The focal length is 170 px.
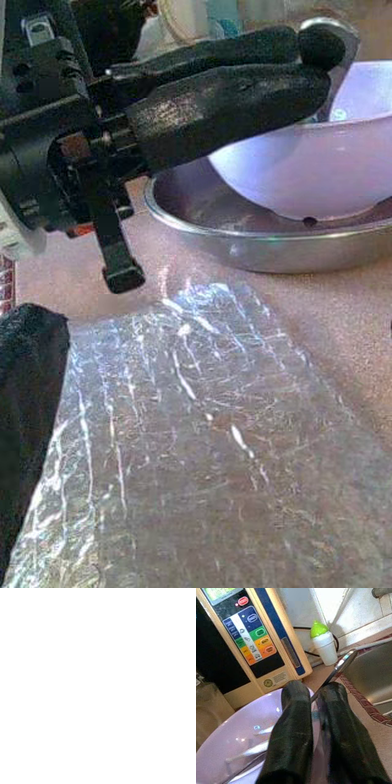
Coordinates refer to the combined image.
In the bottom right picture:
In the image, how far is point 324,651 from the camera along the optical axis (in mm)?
406

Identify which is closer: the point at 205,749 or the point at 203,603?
the point at 205,749

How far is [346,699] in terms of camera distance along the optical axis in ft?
0.288

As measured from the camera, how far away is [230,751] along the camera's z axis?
21.1 centimetres

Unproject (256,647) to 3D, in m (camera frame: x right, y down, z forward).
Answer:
(-0.076, -0.081, 0.343)

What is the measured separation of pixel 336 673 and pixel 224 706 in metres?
0.271

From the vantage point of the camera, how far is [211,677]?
36.9cm

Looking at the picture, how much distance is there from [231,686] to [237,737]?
6.86 inches

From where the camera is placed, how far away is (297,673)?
368mm

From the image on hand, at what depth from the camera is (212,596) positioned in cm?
31.0

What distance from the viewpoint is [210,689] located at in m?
0.302

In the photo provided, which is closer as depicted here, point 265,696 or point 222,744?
point 222,744

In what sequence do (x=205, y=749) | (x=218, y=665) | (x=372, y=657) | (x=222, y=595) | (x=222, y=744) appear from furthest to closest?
1. (x=372, y=657)
2. (x=218, y=665)
3. (x=222, y=595)
4. (x=222, y=744)
5. (x=205, y=749)

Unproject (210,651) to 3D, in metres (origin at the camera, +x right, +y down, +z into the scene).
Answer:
(-0.172, -0.071, 0.347)

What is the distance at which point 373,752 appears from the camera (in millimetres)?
59

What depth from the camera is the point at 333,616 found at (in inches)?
18.67

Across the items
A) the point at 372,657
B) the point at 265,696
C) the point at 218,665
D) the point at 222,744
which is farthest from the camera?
the point at 372,657

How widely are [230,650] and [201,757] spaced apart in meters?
0.226

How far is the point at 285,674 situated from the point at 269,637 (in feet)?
0.277

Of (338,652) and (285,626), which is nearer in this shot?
(285,626)

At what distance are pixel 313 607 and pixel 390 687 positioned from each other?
314 mm

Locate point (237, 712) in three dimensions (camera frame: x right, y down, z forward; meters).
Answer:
(-0.080, 0.038, 0.239)

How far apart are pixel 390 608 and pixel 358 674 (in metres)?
0.235
